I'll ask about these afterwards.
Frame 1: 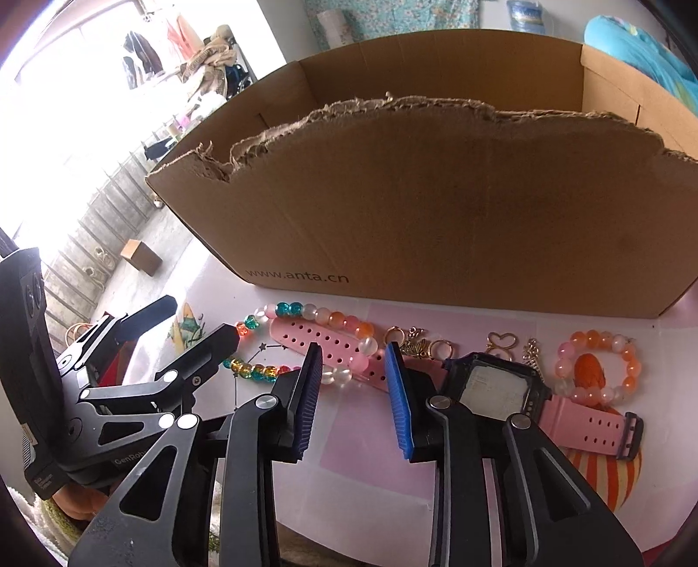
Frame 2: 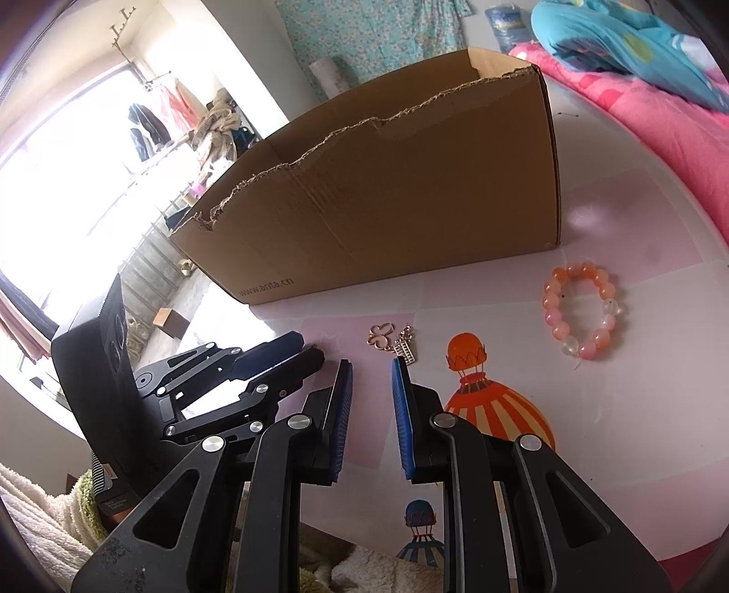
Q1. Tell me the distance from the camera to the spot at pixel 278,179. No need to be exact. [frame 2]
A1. It's 14 centimetres away.

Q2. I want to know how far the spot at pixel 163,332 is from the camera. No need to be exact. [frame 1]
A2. I'd estimate 17 centimetres.

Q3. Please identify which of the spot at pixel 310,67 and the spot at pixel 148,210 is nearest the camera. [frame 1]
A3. The spot at pixel 310,67, it seems.

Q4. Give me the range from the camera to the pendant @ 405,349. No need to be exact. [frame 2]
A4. 16 centimetres, roughly.

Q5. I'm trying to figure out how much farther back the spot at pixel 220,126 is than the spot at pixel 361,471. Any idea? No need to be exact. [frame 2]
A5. 147 centimetres.

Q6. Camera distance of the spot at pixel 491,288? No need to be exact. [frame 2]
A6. 16 centimetres or so.

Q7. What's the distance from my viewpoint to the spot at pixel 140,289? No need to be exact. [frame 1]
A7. Approximately 118 centimetres.

